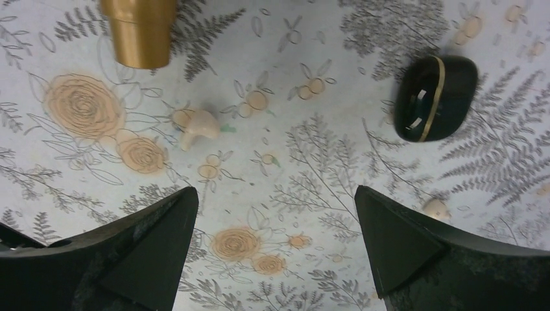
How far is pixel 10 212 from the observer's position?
0.625 ft

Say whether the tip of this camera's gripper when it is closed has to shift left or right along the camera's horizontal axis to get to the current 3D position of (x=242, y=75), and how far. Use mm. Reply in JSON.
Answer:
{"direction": "left", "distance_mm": 19}

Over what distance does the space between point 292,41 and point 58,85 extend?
129 millimetres

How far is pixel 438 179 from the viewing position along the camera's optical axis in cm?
22.4

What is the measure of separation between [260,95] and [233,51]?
0.096 feet

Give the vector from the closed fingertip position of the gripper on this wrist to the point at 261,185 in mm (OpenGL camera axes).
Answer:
(-11, -1, -55)

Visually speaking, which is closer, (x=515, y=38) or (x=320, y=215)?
(x=515, y=38)

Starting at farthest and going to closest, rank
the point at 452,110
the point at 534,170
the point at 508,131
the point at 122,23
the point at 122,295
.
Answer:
the point at 534,170
the point at 508,131
the point at 452,110
the point at 122,23
the point at 122,295

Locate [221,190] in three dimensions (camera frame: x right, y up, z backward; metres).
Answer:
(-0.041, -0.023, -0.203)

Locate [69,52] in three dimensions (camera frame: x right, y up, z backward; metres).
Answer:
(-0.108, 0.055, -0.143)

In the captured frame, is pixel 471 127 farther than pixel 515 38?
Yes

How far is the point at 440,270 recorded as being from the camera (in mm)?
72

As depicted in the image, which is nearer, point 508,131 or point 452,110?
point 452,110

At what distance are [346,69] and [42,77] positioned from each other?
167 millimetres

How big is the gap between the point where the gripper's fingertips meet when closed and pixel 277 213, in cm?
7.6

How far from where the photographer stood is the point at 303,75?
0.165 m

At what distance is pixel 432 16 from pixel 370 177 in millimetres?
112

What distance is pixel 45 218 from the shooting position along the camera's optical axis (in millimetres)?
197

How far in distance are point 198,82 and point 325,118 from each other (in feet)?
0.265

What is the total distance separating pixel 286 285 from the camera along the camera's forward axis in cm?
27.5

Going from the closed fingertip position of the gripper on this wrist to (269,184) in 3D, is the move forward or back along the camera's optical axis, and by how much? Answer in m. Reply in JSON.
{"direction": "forward", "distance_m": 0.056}

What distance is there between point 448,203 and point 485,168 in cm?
4.1

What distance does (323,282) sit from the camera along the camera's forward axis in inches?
11.05

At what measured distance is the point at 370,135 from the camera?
0.193 metres

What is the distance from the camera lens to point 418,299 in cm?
8.5

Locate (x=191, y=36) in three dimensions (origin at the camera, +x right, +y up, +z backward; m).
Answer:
(-0.045, 0.064, -0.146)

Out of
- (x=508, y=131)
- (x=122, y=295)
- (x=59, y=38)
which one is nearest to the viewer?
(x=122, y=295)
